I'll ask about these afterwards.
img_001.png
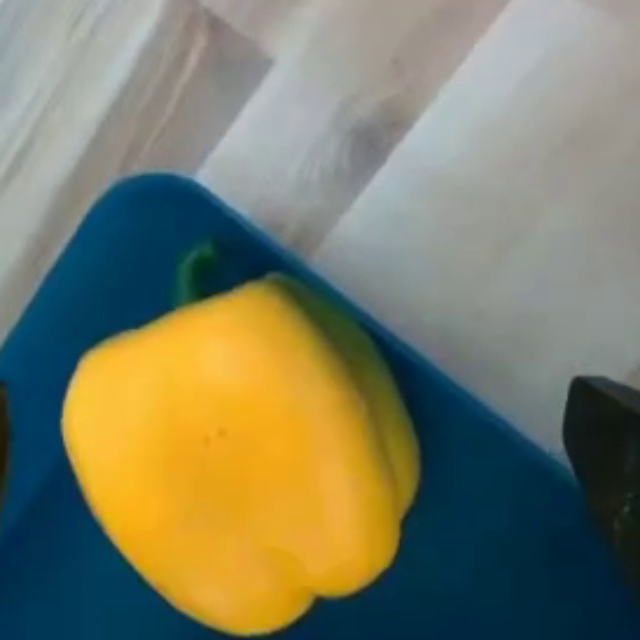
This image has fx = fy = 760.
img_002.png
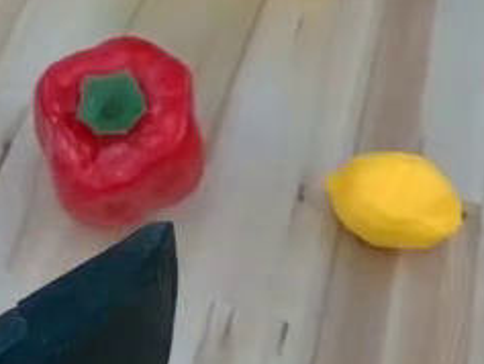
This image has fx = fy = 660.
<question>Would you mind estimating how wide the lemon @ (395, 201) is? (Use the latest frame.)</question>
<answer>66 mm</answer>
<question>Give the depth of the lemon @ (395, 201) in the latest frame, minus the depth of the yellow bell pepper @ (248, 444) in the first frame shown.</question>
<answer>164 mm</answer>
